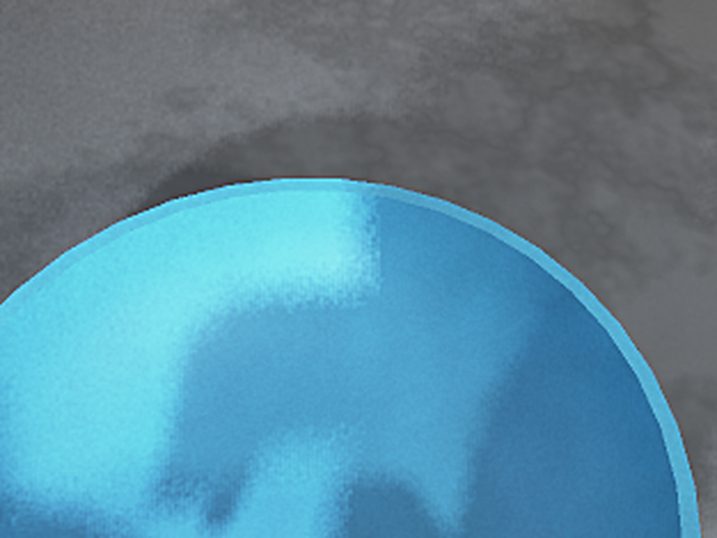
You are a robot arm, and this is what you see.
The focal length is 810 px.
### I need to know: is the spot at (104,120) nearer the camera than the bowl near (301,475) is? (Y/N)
N.

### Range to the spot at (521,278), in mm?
Approximately 151 mm.

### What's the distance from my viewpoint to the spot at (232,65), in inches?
I'd say 8.6 in.

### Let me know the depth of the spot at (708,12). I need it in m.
It's 0.242 m away.

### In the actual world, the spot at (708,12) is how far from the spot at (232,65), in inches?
Approximately 5.7 in.

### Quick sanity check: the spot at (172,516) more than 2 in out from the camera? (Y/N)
Y.

